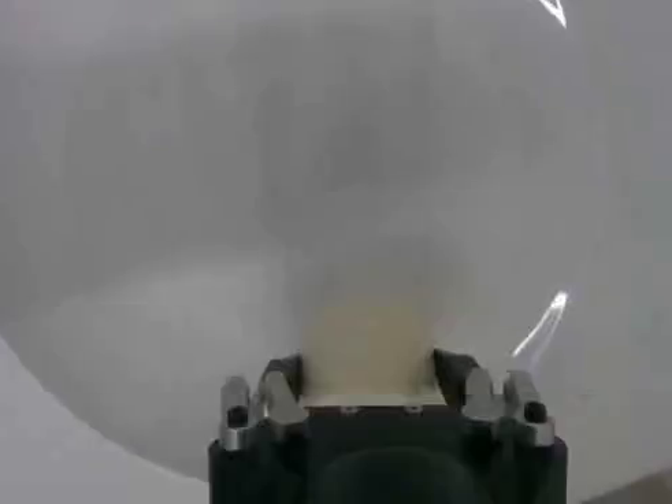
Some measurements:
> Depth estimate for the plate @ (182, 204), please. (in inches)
8.3 in
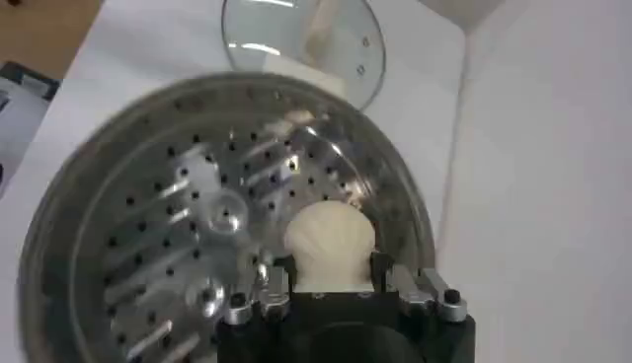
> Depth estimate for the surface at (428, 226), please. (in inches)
11.2 in
